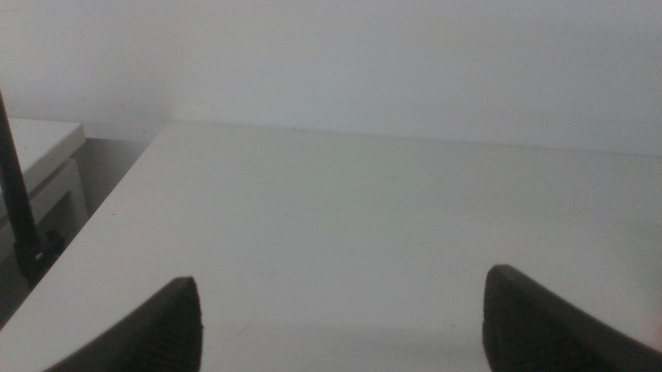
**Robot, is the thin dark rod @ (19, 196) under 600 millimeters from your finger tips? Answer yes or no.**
yes

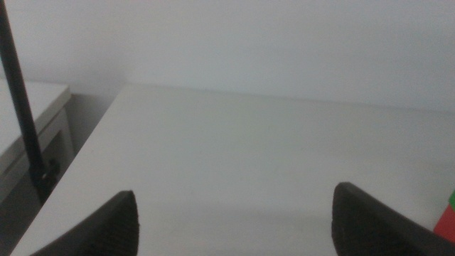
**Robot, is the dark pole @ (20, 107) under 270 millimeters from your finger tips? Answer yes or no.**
no

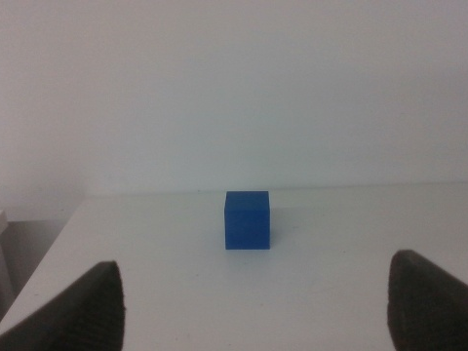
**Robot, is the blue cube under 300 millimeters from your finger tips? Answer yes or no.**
no

